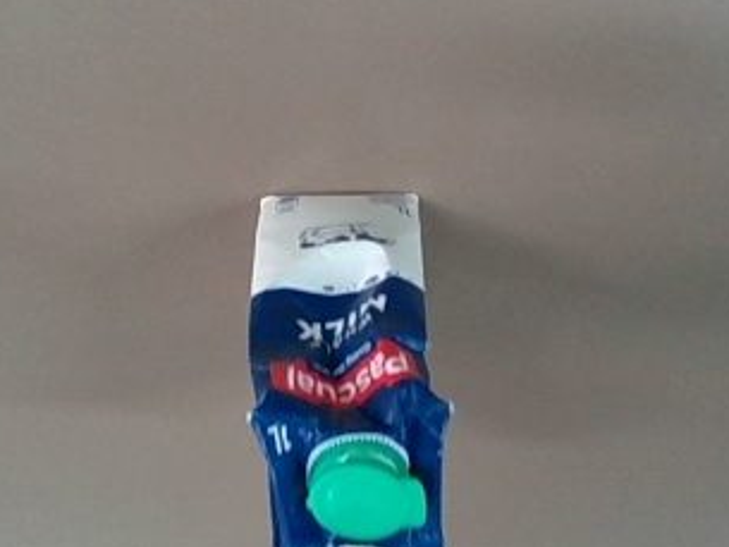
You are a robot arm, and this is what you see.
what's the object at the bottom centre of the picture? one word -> Carton
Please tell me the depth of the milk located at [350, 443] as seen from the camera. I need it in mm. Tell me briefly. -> Maybe 274 mm.
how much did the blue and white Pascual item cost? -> Can't tell the price from the photo.
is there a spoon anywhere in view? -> No, no spoon in view.
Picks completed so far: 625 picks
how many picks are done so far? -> 625 picks are done so far.
